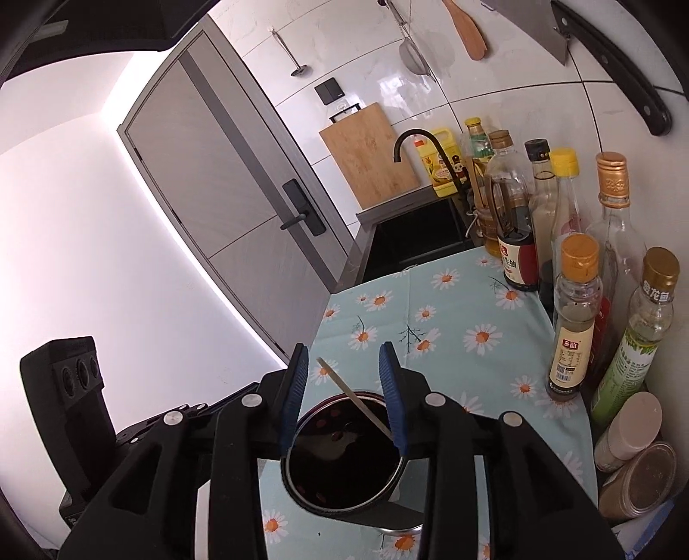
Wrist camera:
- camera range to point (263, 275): 143 centimeters
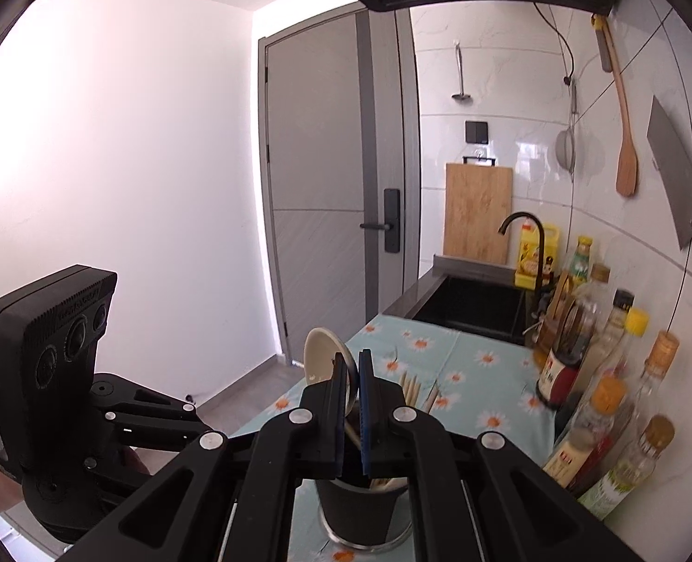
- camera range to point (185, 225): 126 centimeters
